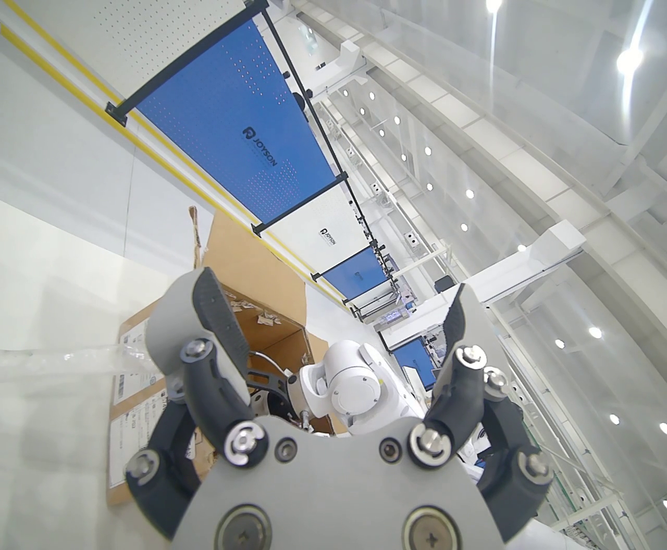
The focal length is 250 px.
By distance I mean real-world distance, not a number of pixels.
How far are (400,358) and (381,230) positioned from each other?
14.059ft

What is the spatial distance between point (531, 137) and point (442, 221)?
3.39m

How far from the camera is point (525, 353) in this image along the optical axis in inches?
310.99

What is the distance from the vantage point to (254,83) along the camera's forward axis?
1650 millimetres

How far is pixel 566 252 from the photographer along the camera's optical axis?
568.3cm

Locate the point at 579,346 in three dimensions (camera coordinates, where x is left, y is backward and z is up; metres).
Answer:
(-7.091, -6.942, -2.111)

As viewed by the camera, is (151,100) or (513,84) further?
(513,84)

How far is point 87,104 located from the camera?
4.264 feet

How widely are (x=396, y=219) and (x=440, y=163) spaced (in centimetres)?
235.5

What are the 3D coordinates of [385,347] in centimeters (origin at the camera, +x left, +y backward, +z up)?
(-127.8, -694.9, -201.2)

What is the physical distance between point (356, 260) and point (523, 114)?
7030mm

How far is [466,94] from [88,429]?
1021.0cm

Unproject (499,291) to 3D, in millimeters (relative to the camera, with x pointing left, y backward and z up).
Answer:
(-4174, -6408, -438)

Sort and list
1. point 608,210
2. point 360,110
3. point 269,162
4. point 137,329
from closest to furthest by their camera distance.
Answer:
point 137,329 < point 269,162 < point 608,210 < point 360,110

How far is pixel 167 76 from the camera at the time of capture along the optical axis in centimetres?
144.4

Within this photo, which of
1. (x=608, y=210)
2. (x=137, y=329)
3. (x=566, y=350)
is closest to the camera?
(x=137, y=329)

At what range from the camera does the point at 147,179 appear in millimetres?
1506

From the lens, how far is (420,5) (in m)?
7.04

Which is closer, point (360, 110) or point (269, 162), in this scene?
point (269, 162)

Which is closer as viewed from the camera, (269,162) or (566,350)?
(269,162)

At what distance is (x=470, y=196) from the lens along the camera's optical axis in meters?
7.95

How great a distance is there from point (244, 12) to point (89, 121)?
1071mm

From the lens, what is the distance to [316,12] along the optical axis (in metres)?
9.80
